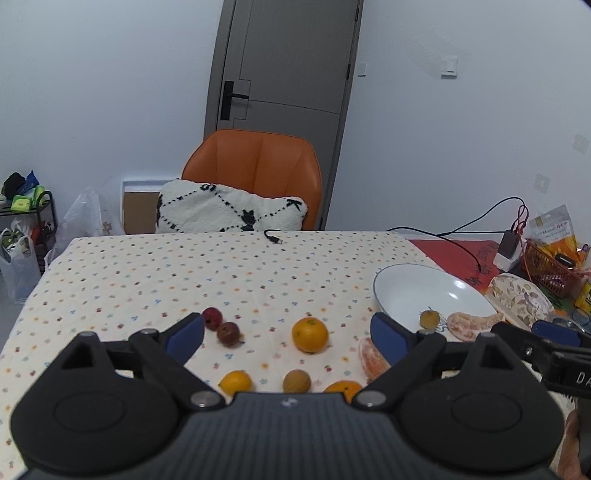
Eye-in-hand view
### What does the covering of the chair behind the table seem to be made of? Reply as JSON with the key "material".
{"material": "leather or faux leather"}

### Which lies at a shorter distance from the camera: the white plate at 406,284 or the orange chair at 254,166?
the white plate

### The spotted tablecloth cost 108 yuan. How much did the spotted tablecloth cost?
The spotted tablecloth cost 108 yuan.

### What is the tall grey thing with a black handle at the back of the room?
A door

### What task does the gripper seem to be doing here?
Picking up or sorting fruit

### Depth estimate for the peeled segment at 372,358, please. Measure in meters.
0.273 m

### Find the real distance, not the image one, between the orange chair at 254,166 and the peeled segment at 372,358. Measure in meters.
0.843 m

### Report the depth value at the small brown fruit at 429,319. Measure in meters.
0.338 m

